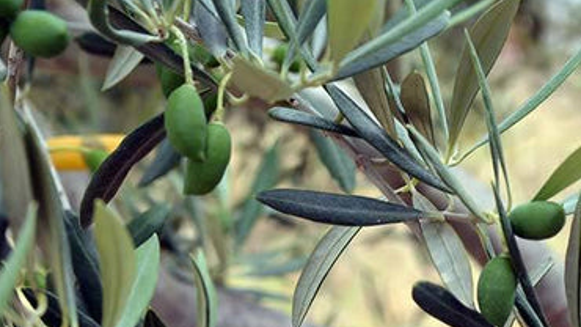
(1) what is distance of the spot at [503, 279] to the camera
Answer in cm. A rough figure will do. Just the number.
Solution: 55
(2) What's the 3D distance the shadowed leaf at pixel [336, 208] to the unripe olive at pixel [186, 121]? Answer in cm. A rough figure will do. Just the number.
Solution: 8
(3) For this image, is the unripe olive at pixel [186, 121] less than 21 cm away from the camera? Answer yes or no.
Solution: No.
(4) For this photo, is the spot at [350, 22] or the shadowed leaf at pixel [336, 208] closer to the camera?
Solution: spot at [350, 22]
